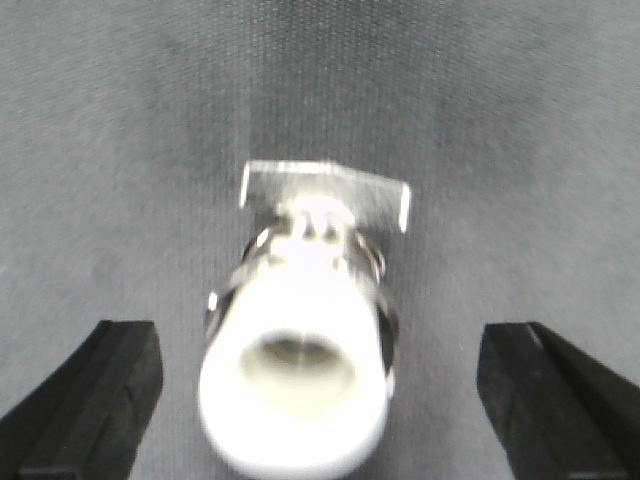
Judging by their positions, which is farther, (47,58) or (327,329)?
(47,58)

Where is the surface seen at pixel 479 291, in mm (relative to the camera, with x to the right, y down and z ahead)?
(61, 26, 190)

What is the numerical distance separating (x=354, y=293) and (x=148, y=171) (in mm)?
100

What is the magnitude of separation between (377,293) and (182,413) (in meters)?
0.12

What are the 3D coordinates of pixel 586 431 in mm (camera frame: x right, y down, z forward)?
(41, 32, 77)

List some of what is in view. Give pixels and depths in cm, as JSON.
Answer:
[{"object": "valve", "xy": [299, 360], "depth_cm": 14.4}]

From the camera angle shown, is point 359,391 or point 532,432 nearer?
point 532,432

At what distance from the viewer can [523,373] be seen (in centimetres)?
9.4

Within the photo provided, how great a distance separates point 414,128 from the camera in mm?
176

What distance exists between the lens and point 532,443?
3.26 inches

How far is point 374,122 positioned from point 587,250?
0.09 metres

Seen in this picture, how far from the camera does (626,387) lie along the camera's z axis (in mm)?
81

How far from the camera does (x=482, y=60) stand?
17.0 cm

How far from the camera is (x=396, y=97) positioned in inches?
6.85

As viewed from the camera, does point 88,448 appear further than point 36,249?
No

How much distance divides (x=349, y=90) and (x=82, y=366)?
12.3 centimetres

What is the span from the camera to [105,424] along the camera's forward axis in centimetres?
8.0

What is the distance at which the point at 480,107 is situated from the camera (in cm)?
17.3
